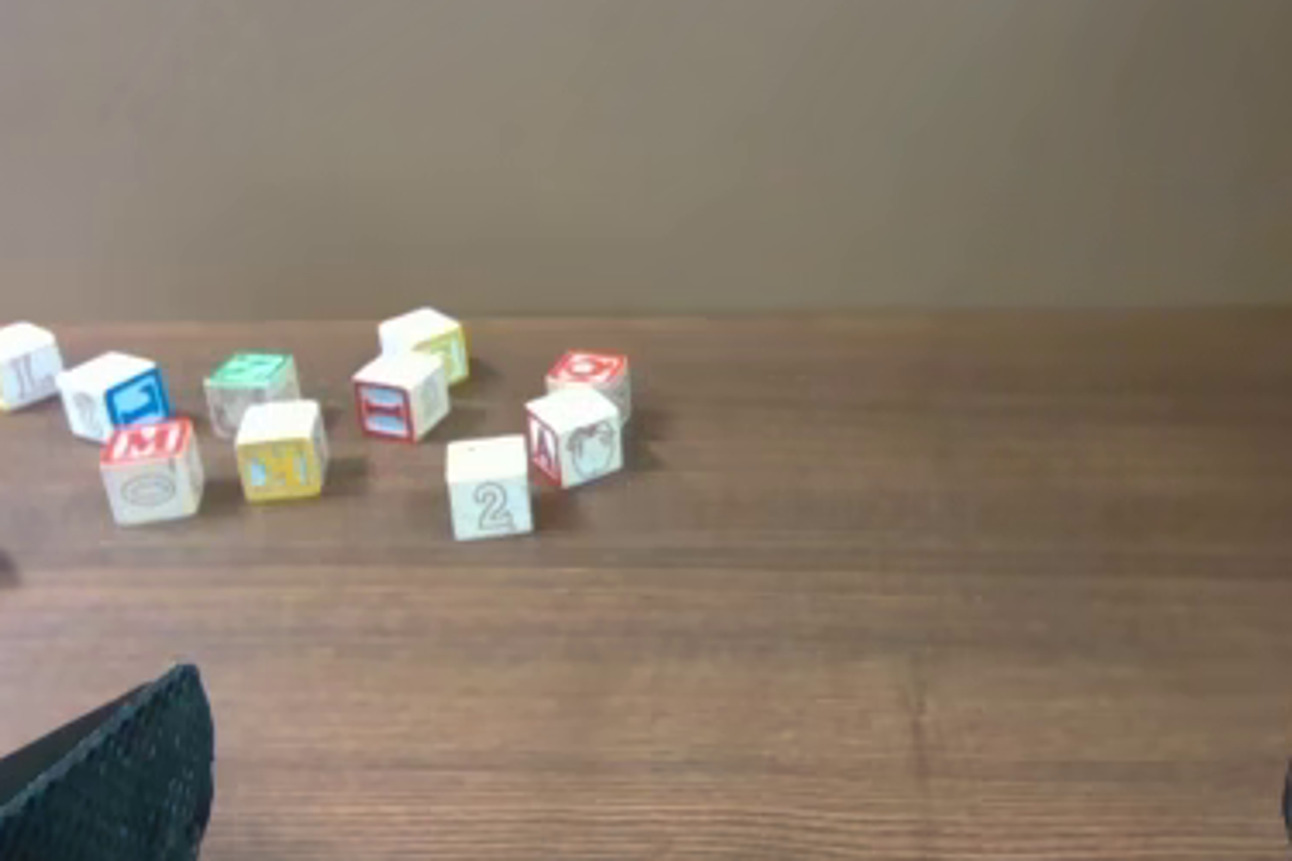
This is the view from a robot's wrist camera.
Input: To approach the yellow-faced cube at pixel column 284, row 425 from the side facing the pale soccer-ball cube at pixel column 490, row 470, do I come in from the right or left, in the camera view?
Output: right
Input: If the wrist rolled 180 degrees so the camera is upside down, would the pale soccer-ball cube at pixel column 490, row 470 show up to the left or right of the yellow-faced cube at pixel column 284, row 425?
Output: left
